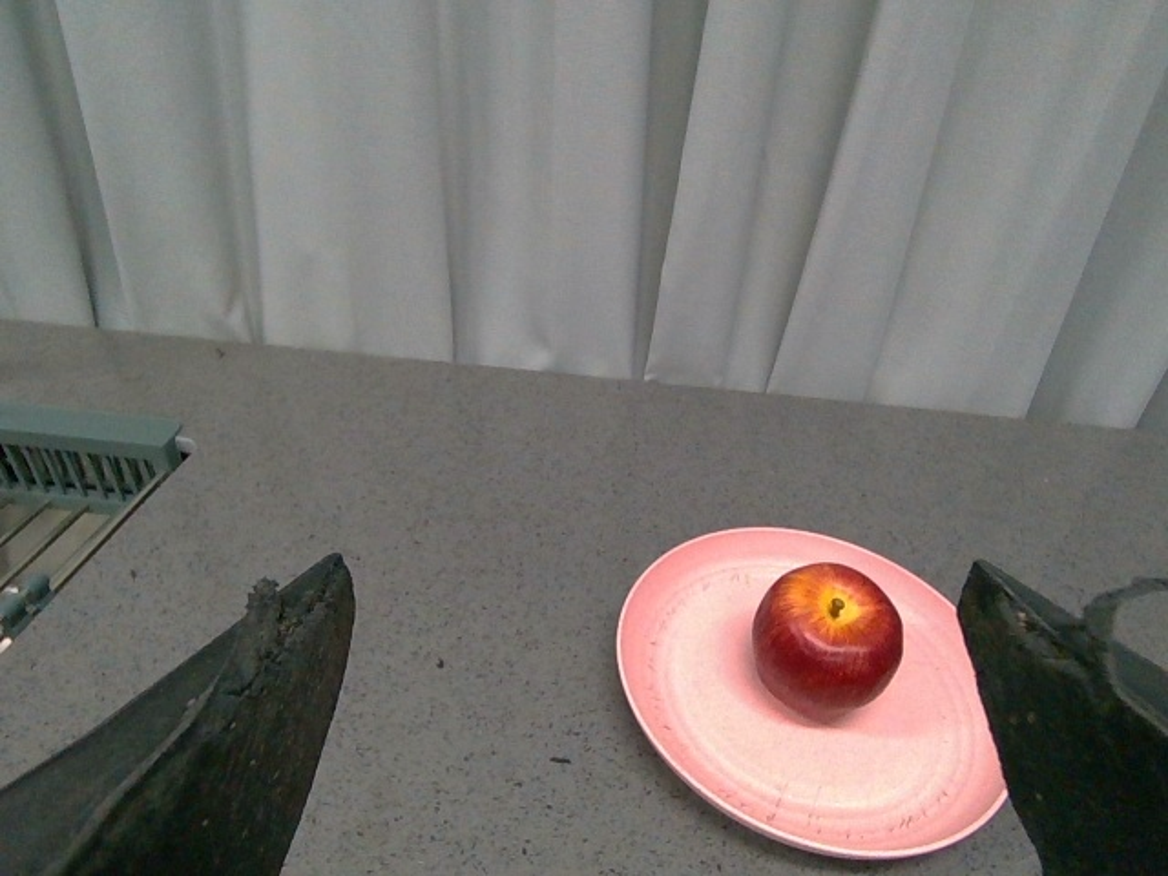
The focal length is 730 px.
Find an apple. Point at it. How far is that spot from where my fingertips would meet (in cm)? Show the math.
Where the fingertips would meet: pixel (657, 581), depth ≈ 10.2 cm
Apple: pixel (825, 636), depth ≈ 38.2 cm
Forward = object depth - fingertip depth = 38.2 - 10.2 = 28.0 cm
Right of the fingertips ≈ 11.7 cm
Down from the fingertips ≈ 8.0 cm
Distance = sqrt(forward^2 + right^2 + down^2) = sqrt(28.0^2 + 11.7^2 + 8.0^2) = 31.4 cm
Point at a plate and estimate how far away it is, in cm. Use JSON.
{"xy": [730, 732], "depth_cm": 40.2}
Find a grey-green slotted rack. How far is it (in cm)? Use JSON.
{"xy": [73, 475], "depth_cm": 63.8}
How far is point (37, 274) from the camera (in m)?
0.77
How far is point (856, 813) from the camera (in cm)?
36.7
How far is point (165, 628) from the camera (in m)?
0.45
